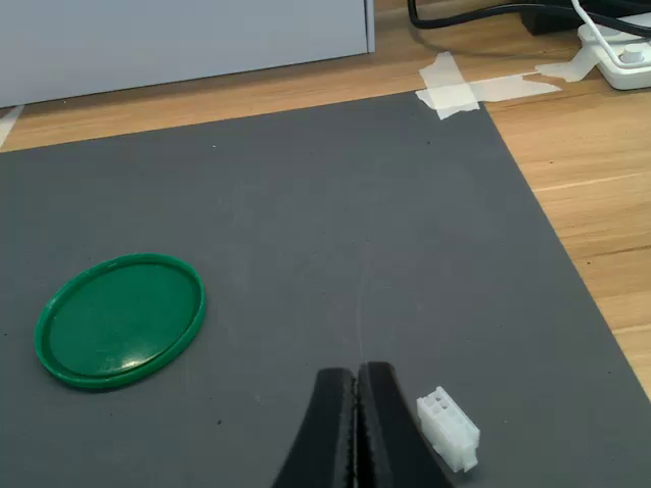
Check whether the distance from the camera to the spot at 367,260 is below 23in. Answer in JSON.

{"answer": true}

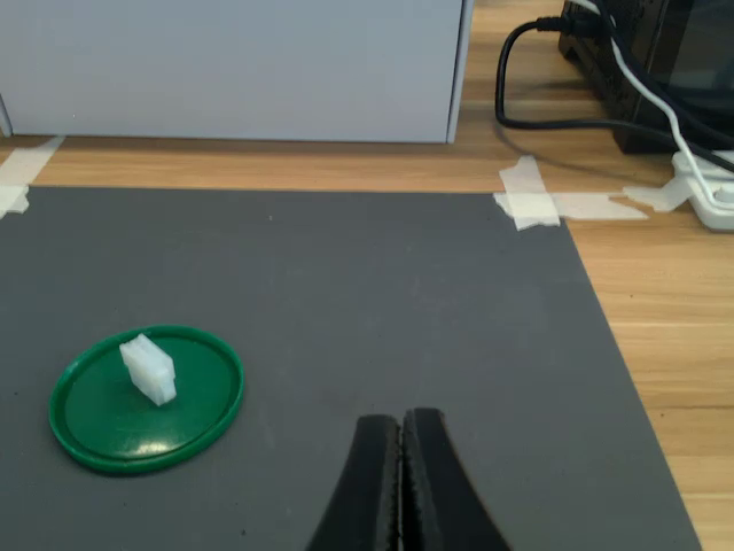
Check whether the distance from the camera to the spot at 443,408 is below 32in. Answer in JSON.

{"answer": true}

